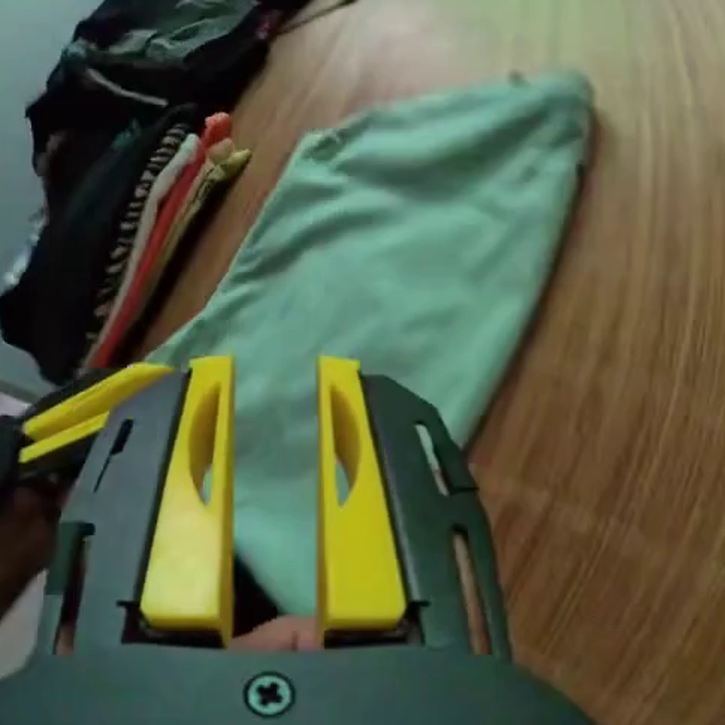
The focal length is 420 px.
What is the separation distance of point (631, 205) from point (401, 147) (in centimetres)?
21.2

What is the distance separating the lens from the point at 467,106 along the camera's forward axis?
35.0 cm

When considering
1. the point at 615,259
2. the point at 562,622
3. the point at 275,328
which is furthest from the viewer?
the point at 275,328

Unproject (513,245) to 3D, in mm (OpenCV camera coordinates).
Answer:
(107, -80, 281)

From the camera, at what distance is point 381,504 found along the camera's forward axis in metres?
0.08

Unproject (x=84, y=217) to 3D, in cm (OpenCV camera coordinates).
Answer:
(-42.0, -23.3, 53.1)

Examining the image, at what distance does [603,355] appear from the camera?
23.7cm

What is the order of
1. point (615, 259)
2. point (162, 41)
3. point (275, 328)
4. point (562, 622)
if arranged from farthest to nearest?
point (162, 41)
point (275, 328)
point (615, 259)
point (562, 622)

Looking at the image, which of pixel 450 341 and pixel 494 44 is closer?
pixel 450 341

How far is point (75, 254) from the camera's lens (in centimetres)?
51.8

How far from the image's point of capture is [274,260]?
403 millimetres

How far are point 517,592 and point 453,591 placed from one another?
7.26 inches

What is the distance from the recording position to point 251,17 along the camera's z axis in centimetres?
69.0

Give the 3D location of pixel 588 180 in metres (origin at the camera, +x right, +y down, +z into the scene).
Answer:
(0.172, -0.133, 0.277)

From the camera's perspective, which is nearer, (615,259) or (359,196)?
(615,259)

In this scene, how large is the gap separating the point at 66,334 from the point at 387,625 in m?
0.62

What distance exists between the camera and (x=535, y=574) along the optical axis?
0.687 ft

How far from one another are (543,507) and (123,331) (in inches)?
22.30

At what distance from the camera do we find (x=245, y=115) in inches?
25.96

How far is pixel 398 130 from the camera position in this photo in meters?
0.38

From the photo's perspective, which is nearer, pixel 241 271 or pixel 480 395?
pixel 480 395

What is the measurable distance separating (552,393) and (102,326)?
562mm

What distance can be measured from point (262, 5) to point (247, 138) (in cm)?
42.1
